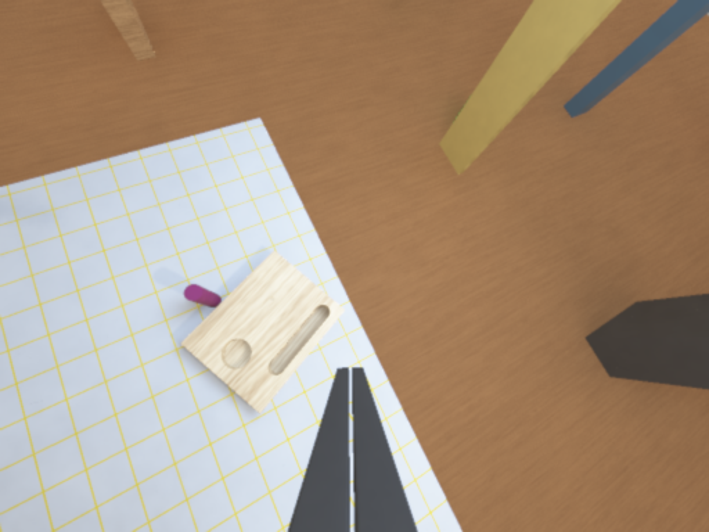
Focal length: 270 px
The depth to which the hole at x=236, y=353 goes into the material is 1.4 cm.
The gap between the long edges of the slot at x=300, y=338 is 1.9 cm.
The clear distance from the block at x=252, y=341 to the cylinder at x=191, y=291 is 0.8 cm.
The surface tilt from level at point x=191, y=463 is 0 deg.
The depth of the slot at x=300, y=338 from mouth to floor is 2.2 cm.
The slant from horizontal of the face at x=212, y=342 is 0 deg.
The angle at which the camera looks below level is 72 deg.
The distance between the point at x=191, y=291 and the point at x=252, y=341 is 8.8 cm.
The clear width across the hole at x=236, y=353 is 3.4 cm.
